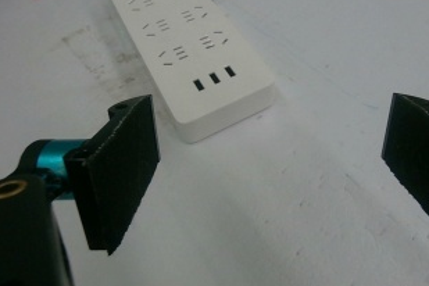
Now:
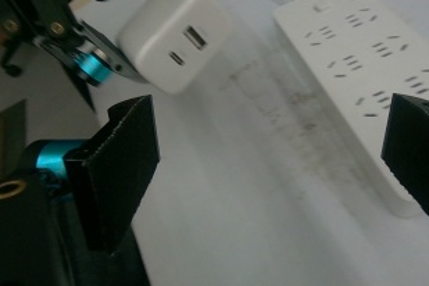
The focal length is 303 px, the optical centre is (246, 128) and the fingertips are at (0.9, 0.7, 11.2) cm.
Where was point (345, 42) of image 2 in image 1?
[160, 9]
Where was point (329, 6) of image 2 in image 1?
out of view
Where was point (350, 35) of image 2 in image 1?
[166, 4]
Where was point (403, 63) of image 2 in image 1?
[201, 26]
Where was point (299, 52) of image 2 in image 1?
[120, 15]
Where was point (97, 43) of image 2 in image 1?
out of view
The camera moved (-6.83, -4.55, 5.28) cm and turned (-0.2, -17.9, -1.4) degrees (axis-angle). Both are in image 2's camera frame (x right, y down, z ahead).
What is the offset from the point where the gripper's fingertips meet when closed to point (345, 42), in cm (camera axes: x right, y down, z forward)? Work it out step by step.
Same point in image 1: (160, 9)
Lens distortion: small
Without the rotation = (160, 9) rotated by (0.2, 17.9, 1.4) degrees = (260, 11)
Shift in x = 260 - 345 = -85 px
Pixels from centre = 260 - 246 = 14 px
Depth = (focal length · move right - pixels from centre · move ahead) / shift = (303 · (-6.83) - 14 · 5.28) / (-85) = (-2069.49 - 73.92) / (-85) = -2143.41 / (-85) = 25.2 cm
Right of the camera = (x - centre x) · depth / focal length = (345 - 246) · 25.2 / 303 = 8.2 cm
Down from the camera = (y - centre y) · depth / focal length = (42 - 128) · 25.2 / 303 = -7.2 cm
Offset = (right, down, depth) - fingertips = (8.2, -7.2, 25.2) - (0.9, 0.7, 11.2) = (7.3, -7.9, 14.0) cm
Between the fingers? no
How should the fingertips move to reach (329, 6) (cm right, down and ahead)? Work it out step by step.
Same point in image 1: out of view, so can't triangulate
Depth by eye ≈ 27.6 cm
Right of the camera = (x - centre x) · depth / focal length = (329 - 246) · 27.6 / 303 = 7.6 cm
Down from the camera = (y - centre y) · depth / focal length = (6 - 128) · 27.6 / 303 = -11.1 cm
Offset = (right, down, depth) - fingertips = (7.6, -11.1, 27.6) - (0.9, 0.7, 11.2) = (6.7, -11.8, 16.4) cm
Between the fingers? no
